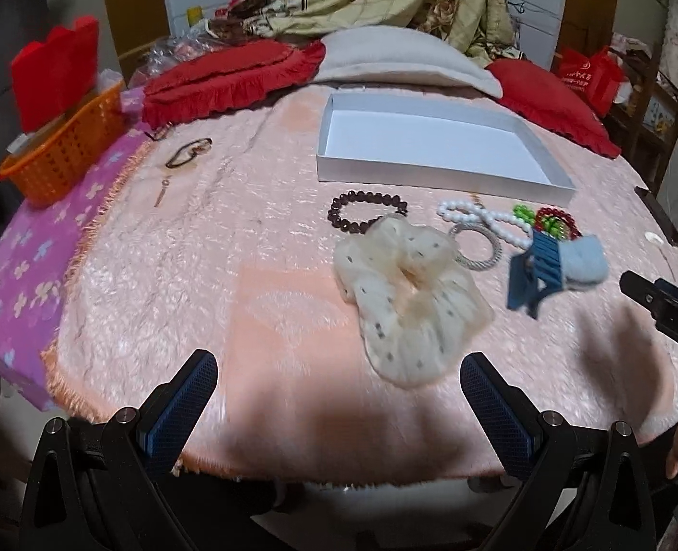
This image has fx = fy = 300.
Q: What is the depth value of the spot at pixel (401, 65)?
1. 22.3 centimeters
2. 45.5 centimeters
A: 2.
Q: Could you tell me how far apart the spot at pixel (401, 65) and the spot at pixel (294, 406) really are?
1. 27.6 centimeters
2. 6.3 centimeters
3. 58.0 centimeters
4. 13.2 centimeters
A: 3.
Q: Can you tell if the spot at pixel (391, 205) is closer to the camera than the spot at pixel (226, 358)?
1. No
2. Yes
A: 1.
Q: Depth to the spot at pixel (112, 325), please.
1. 67.0 centimeters
2. 20.9 centimeters
3. 11.7 centimeters
4. 37.4 centimeters
A: 2.
Q: What's the distance to the spot at pixel (294, 406) from the camera position?
1. 18.1 centimeters
2. 8.2 centimeters
3. 12.2 centimeters
A: 1.
Q: Given the spot at pixel (305, 159) and the spot at pixel (159, 273), return the one farther from the camera.
1. the spot at pixel (159, 273)
2. the spot at pixel (305, 159)
A: 2.
Q: How far apart are the spot at pixel (305, 159) and the spot at pixel (391, 205) in real space, point to point?
1. 2.8 centimeters
2. 6.0 centimeters
3. 12.7 centimeters
A: 3.
Q: Estimate the distance that separates the spot at pixel (112, 325) and the spot at pixel (159, 273).
1. 13.1 centimeters
2. 6.9 centimeters
A: 2.
